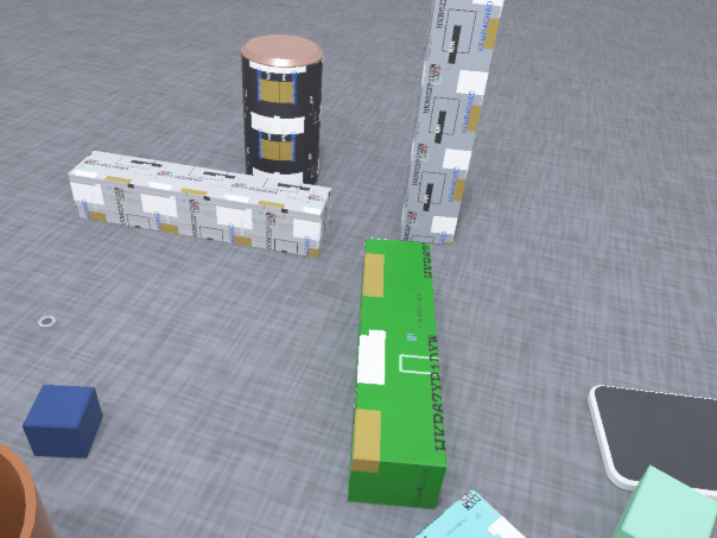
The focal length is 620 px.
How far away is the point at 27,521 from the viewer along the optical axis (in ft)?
0.629

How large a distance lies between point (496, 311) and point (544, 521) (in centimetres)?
16.4

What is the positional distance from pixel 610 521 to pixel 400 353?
14.0cm

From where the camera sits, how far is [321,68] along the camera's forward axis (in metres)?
0.504

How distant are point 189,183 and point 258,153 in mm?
75

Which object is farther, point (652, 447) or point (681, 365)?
point (681, 365)

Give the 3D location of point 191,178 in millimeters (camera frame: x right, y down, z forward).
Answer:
(-130, -70, 484)

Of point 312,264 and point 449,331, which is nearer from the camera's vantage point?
point 449,331

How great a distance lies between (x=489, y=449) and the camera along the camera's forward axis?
0.356 m

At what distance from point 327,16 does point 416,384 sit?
2.618 ft

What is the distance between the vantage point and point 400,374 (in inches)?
13.52

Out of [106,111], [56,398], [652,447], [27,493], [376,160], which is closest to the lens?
[27,493]

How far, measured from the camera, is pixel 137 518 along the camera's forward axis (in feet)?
1.003

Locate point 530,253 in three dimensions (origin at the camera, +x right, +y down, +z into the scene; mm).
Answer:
(141, -13, 513)

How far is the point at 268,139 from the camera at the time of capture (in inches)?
20.34

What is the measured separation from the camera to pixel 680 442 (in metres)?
0.360

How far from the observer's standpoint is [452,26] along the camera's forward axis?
40.7 centimetres

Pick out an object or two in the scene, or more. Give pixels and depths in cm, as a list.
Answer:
- box (397, 381): 33.9 cm
- block (63, 421): 31.5 cm
